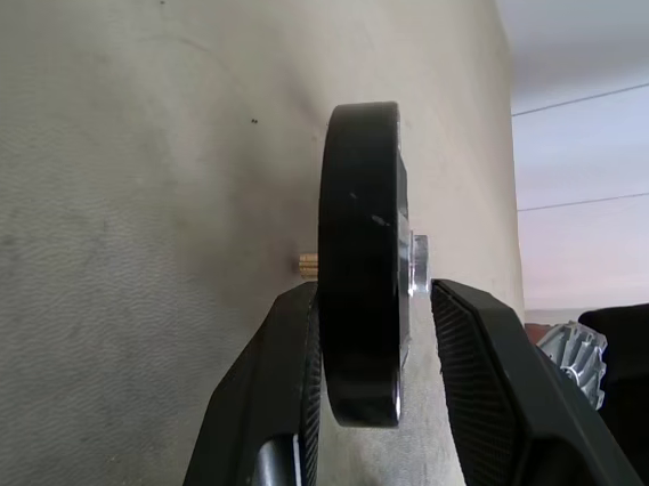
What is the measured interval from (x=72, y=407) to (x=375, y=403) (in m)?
0.06

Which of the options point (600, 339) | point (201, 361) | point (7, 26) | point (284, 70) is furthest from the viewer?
point (600, 339)

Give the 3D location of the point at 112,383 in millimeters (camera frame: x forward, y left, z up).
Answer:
(74, 35, -24)

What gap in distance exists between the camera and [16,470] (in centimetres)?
6.0

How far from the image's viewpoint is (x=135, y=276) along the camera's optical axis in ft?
0.27

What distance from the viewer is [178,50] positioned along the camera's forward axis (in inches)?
3.93

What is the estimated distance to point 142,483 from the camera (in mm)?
75

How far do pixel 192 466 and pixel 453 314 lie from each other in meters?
0.05

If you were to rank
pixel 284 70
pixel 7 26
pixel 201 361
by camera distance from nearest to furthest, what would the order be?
pixel 7 26 → pixel 201 361 → pixel 284 70

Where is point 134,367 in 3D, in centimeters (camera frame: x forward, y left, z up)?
(7.8, 3.3, -2.2)

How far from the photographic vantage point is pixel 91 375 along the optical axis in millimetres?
71

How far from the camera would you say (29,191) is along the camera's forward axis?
67mm

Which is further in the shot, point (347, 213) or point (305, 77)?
point (305, 77)

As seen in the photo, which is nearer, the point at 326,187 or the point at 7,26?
the point at 7,26

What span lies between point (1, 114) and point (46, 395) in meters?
0.04

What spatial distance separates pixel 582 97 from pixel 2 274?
0.98 m

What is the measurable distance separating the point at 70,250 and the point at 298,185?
0.239 ft

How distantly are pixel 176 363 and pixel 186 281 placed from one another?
0.02 metres

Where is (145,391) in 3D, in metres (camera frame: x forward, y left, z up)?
(0.079, 0.032, -0.027)

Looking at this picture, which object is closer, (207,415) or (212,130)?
(207,415)

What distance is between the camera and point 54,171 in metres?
0.07

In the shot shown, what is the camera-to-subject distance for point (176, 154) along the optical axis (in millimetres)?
94

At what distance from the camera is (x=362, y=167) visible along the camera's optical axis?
0.10m
